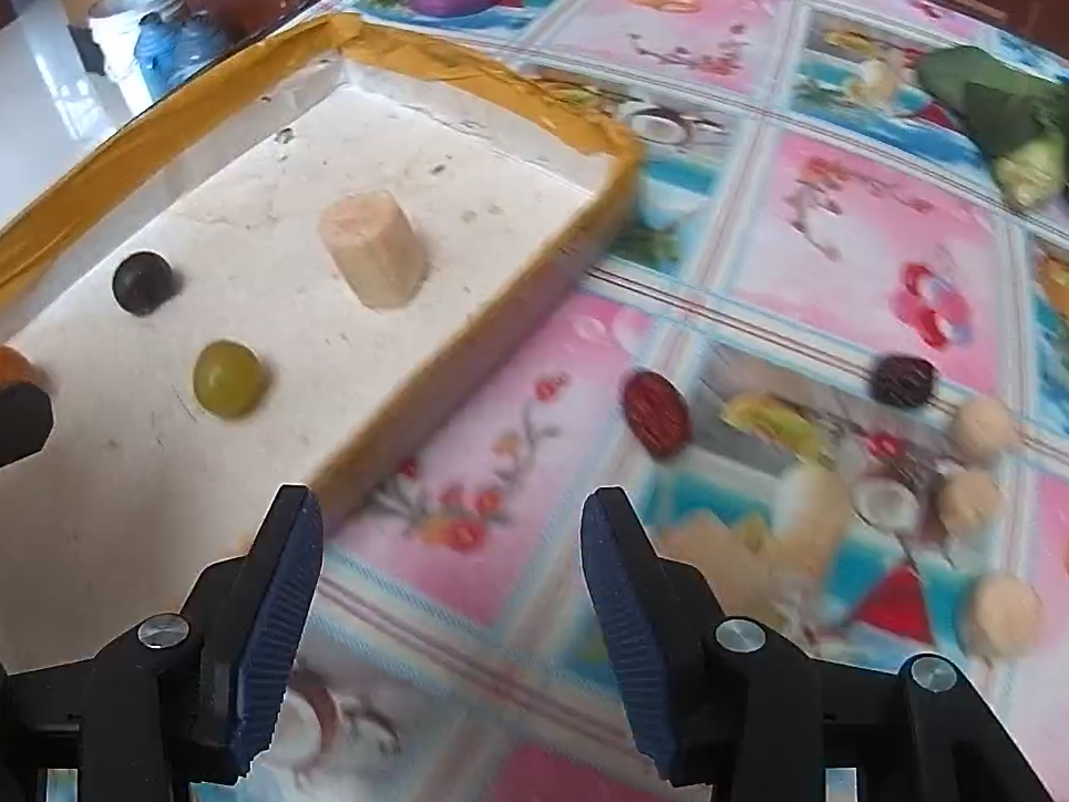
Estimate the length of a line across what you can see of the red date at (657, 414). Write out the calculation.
Physical size ≈ 2.9 cm
Edge pixels: (628, 376), (685, 450)
Size in the image = √((685 - 628)² + (450 - 376)²) = 93 px
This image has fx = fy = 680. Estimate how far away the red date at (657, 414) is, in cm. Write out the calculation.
Depth = focal length × physical size / size in the image = 680 × 2.9 / 93 = 21.2 cm
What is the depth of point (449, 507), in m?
0.20
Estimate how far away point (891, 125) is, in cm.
30.6
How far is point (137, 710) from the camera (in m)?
0.06
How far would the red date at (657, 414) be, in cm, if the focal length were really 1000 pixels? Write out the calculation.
Depth = focal length × physical size / size in the image = 1000 × 2.9 / 93 = 31.2 cm
